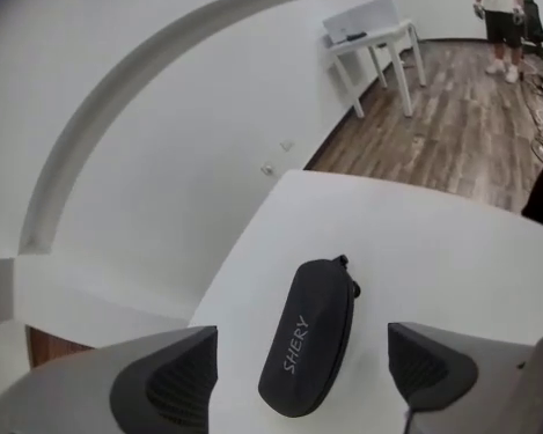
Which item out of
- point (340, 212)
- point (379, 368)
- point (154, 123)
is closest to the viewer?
point (379, 368)

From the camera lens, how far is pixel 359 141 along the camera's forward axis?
4.576 ft

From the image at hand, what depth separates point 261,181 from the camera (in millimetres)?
1255

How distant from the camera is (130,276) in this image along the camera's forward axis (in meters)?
0.854

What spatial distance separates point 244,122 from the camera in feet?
3.601

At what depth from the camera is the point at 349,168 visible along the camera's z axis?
127.9 cm

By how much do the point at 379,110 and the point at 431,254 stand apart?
79.38 inches

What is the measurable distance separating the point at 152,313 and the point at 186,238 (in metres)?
0.575

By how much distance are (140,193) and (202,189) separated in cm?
34.1

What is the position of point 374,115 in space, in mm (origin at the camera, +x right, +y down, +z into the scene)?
(1003, -1079, 1521)

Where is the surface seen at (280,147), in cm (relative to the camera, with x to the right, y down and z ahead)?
(6.2, -51.7, 128.4)

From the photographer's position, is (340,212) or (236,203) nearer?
(340,212)

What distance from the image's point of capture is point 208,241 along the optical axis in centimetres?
112.3

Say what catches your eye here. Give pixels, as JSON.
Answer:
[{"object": "case", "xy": [310, 333]}]

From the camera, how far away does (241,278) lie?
330 mm

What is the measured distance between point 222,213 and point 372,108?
1.874 meters

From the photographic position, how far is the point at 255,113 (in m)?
1.123

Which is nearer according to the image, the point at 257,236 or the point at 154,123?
the point at 257,236
